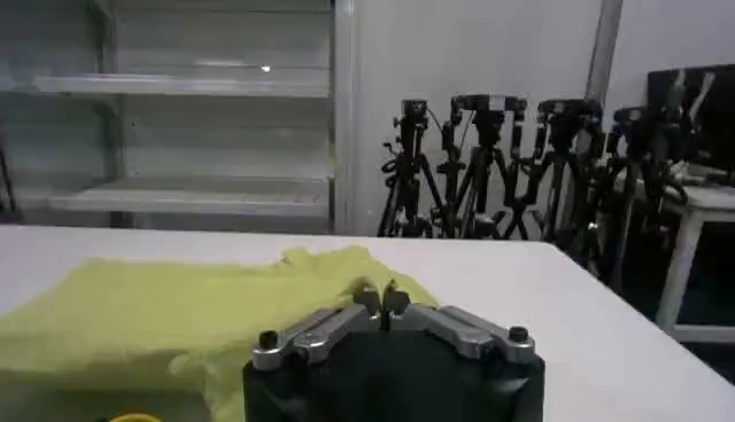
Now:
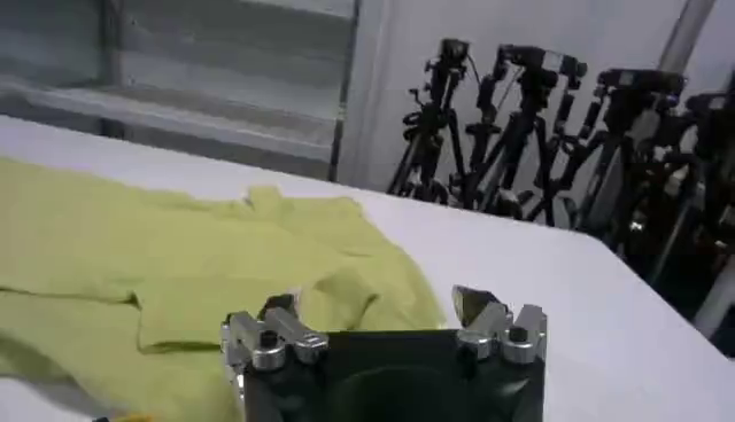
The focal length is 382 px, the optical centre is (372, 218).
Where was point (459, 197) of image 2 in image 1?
[442, 228]
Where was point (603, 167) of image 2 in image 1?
[557, 181]
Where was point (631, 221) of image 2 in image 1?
[589, 223]
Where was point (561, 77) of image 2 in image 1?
[507, 113]
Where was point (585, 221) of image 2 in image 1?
[553, 229]
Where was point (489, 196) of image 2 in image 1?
[467, 222]
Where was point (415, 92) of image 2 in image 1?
[388, 145]
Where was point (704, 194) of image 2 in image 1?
[644, 187]
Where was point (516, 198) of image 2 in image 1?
[491, 220]
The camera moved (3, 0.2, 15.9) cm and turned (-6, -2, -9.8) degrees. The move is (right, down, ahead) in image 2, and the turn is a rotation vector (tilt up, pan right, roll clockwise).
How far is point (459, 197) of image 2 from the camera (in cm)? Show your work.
In image 1: (442, 228)
Lens distortion: small
Corrected for the turn = (442, 228) rotated by (6, 2, 9.8) degrees = (457, 201)
Parallax in y = 201 - 197 = 4 px, too small to triangulate
Estimated depth ~ 116.0 cm
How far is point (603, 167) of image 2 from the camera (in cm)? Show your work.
In image 1: (557, 181)
Lens distortion: small
Corrected for the turn = (557, 181) rotated by (6, 2, 9.8) degrees = (583, 174)
Parallax in x = 583 - 603 = -20 px
Pixels from centre = 583 - 372 = 211 px
Depth = (focal length * move right - pixels from centre * move ahead) / parallax = (382 * 3 - 211 * 15.9) / (-20) = (1146 - 3354.9) / (-20) = -2208.9 / (-20) = 110.4 cm
